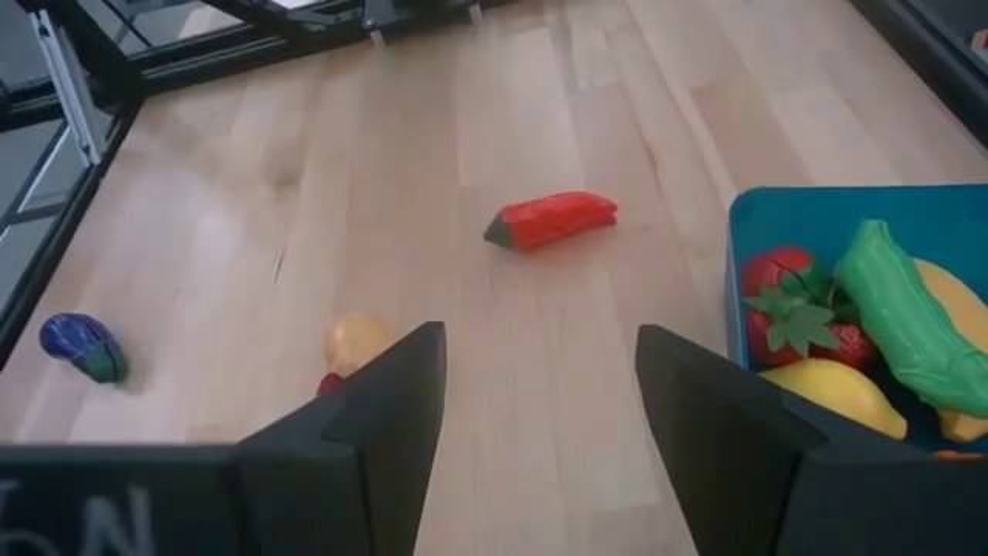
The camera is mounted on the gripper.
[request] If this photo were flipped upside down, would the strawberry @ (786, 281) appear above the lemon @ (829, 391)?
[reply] no
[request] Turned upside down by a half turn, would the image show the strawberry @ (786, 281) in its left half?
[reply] yes
